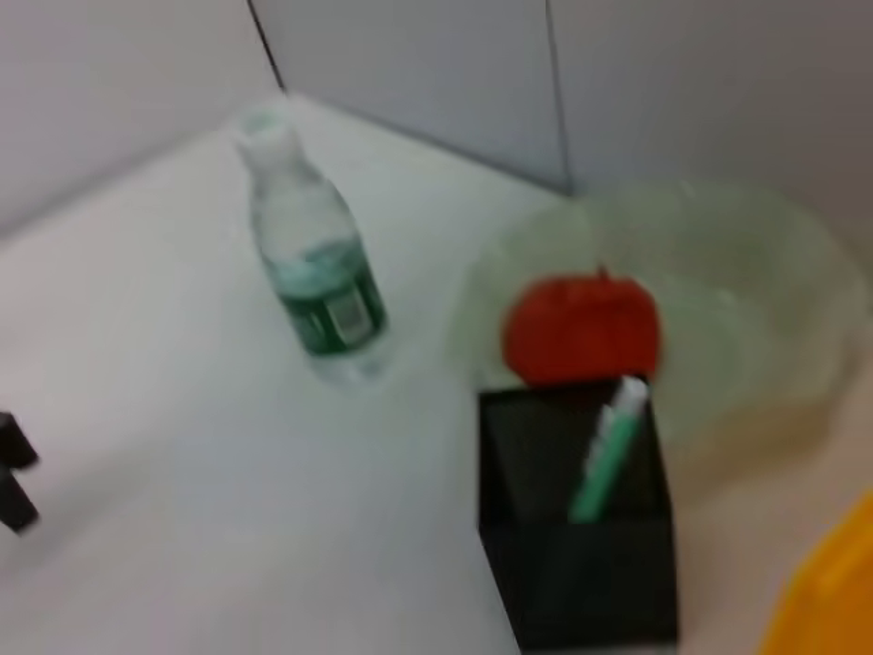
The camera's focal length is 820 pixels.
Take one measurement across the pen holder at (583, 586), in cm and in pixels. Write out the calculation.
Actual size ≈ 7.0 cm
Edges: (478, 523), (672, 510)
Apparent size = sqrt((672 - 478)^2 + (523 - 510)^2) = 194 px
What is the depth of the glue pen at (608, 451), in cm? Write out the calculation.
Actual size ≈ 1.5 cm
Edges: (591, 446), (625, 457)
Apparent size = sqrt((625 - 591)^2 + (457 - 446)^2) = 36 px
Distance = focal length * actual size / apparent size = 820 * 1.5 / 36 = 34.2 cm
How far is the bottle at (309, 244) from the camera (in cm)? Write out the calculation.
Actual size ≈ 5.6 cm
Edges: (263, 262), (355, 228)
Apparent size = sqrt((355 - 263)^2 + (262 - 228)^2) = 98 px
Distance = focal length * actual size / apparent size = 820 * 5.6 / 98 = 46.9 cm
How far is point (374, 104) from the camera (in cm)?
78.2
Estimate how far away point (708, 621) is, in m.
0.372
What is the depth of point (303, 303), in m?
0.483
